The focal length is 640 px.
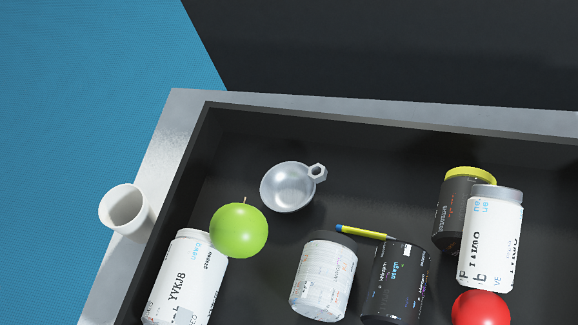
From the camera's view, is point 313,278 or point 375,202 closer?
point 313,278

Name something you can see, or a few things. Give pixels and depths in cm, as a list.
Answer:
- can (396, 284): 82.0 cm
- pen (364, 233): 93.8 cm
- jar (186, 281): 88.0 cm

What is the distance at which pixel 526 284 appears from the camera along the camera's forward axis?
85.4 cm

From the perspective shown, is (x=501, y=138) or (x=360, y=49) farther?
(x=360, y=49)

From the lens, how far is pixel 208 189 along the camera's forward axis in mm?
1053

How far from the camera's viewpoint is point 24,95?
104.35 inches

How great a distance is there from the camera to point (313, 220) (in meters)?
0.978

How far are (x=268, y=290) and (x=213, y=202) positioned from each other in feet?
0.595

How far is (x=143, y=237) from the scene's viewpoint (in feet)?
3.320

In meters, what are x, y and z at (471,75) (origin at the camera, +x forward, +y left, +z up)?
(1.203, -0.341, 0.162)

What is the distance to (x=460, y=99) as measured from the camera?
127.4 centimetres

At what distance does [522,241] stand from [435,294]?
14.0 centimetres

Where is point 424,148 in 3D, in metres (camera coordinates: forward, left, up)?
(0.975, -0.205, 0.021)

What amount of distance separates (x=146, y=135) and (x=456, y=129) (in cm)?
165.4

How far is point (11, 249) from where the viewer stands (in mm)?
2260

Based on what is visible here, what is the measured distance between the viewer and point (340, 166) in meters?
1.016

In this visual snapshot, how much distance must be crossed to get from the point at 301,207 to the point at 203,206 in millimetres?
174
